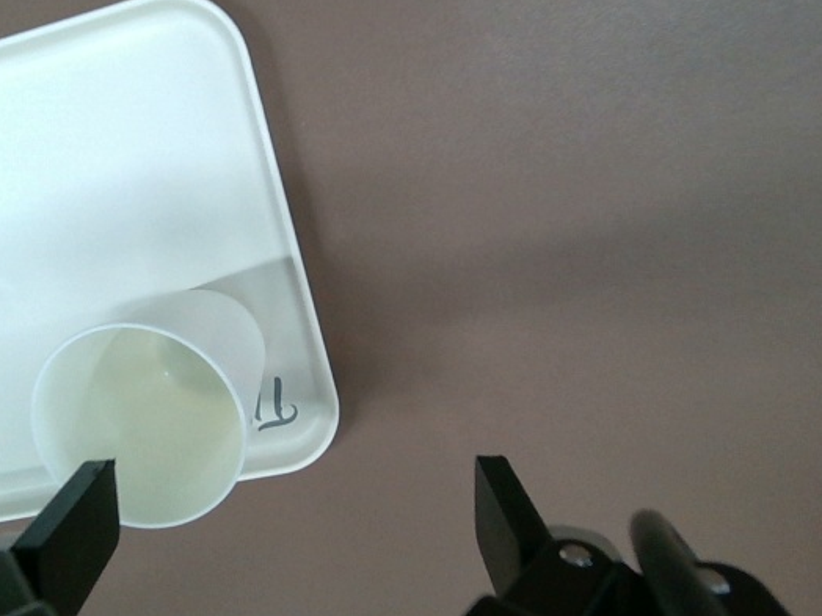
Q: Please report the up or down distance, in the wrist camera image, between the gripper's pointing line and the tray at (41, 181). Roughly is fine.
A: 8 cm up
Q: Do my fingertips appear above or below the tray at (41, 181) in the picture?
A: Below
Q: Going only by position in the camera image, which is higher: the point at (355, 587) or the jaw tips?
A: The jaw tips
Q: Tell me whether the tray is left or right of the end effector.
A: Left
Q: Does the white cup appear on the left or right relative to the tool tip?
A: Left
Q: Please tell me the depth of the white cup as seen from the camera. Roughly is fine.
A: About 29 cm
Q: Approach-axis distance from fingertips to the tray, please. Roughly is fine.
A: About 13 cm
